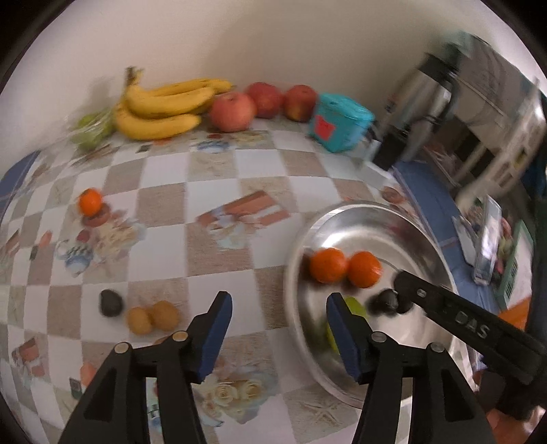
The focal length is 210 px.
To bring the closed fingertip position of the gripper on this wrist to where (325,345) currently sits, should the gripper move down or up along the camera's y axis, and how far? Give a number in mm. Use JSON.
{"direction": "down", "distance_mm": 64}

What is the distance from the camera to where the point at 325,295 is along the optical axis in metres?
0.206

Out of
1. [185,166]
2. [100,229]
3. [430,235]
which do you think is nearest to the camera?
[100,229]

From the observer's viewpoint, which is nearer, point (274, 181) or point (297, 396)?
point (297, 396)

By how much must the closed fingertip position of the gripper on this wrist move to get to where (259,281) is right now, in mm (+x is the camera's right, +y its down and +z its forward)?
(-16, 6, 71)

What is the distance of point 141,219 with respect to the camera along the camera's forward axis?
8.16 inches

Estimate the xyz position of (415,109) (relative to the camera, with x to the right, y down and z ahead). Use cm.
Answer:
(29.5, -28.0, 30.8)

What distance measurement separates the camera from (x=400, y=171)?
0.365 meters

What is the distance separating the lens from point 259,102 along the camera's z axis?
318 millimetres

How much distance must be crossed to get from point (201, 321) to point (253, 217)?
16.3cm

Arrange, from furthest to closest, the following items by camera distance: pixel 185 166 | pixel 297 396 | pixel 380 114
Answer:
pixel 380 114 → pixel 185 166 → pixel 297 396

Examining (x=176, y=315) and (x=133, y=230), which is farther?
(x=133, y=230)

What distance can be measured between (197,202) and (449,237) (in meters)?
0.429

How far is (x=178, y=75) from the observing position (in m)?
0.291

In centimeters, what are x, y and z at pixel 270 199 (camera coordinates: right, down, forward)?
(-0.8, -4.9, 25.3)

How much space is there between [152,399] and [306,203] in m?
0.278

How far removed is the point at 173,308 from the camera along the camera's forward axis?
0.516ft

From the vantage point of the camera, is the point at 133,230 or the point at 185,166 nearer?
the point at 133,230

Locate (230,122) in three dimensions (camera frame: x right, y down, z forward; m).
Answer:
(-0.072, -0.185, 0.286)

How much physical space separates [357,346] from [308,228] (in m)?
0.143

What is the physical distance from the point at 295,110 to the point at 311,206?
0.225 m

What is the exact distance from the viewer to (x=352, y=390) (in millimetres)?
142

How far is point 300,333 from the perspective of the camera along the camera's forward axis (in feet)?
0.499

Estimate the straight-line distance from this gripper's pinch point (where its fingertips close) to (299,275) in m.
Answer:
0.062

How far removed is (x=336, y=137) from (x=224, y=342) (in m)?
0.331

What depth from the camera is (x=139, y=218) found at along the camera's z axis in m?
0.208

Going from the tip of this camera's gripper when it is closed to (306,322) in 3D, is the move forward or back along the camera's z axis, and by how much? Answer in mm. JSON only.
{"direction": "forward", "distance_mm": 49}
